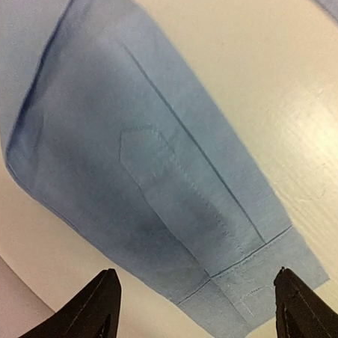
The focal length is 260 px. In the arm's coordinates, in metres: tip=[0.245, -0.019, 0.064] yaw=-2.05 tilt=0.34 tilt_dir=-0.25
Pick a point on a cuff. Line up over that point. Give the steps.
Cuff: pixel (256, 279)
Spot straight below the gripper: (204, 229)
Error right in the picture ≈ 0.036 m
Error up in the picture ≈ -0.039 m
Picture right, in the arm's axes = (cos(yaw), sin(yaw)) = (cos(-2.05), sin(-2.05)) = (-0.461, -0.887)
Picture up, in the arm's axes = (-sin(yaw), cos(yaw)) = (0.887, -0.461)
Move = error right * picture right + error up * picture up = 0.036 * (-0.461, -0.887) + (-0.039) * (0.887, -0.461) = (-0.051, -0.014) m
Target = tip + move = (0.245, -0.019) + (-0.051, -0.014) = (0.194, -0.033) m
Distance to move = sqrt((-0.051)^2 + (-0.014)^2) = 0.053 m
Lined up before the move (within 0.02 m)? 0.053 >= 0.02, so no
